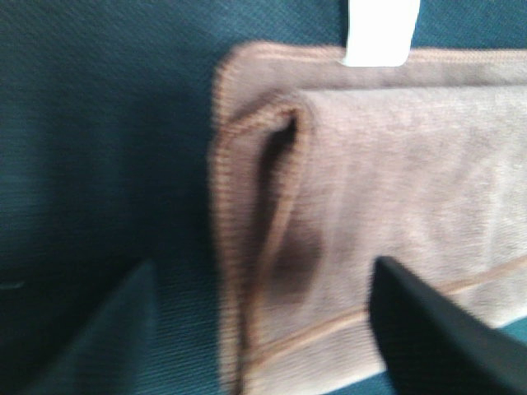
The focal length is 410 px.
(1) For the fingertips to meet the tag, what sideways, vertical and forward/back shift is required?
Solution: Right by 4.7 cm, up by 6.9 cm, forward by 6.7 cm.
